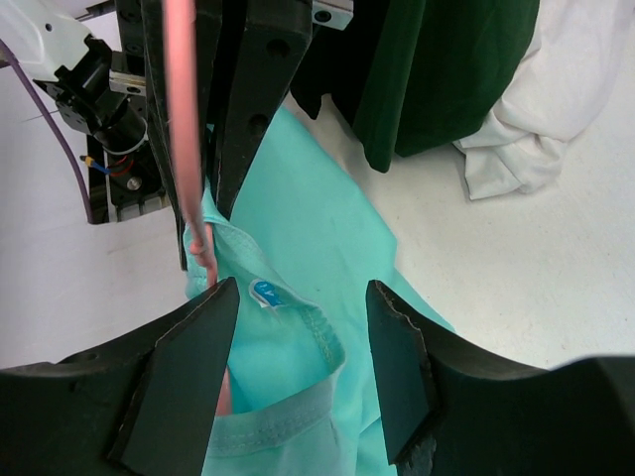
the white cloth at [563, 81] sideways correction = 10 inches right
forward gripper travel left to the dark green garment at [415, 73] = 10 inches
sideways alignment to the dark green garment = 4 inches right
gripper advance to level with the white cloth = 12 inches
